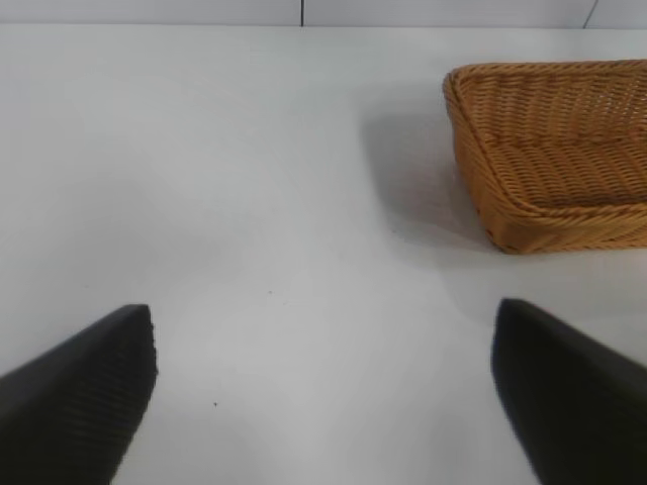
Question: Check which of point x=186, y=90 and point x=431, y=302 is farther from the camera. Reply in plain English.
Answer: It would be point x=186, y=90.

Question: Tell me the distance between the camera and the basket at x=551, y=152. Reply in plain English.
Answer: Estimated at 21.6 inches.

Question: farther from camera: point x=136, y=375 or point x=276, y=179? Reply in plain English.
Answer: Point x=276, y=179 lies farther out.

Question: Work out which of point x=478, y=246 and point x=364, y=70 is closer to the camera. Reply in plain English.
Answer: Point x=478, y=246 is the nearer one.

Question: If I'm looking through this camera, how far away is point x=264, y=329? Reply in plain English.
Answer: Around 16.5 inches.

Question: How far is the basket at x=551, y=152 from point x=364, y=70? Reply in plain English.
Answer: approx 9.1 inches

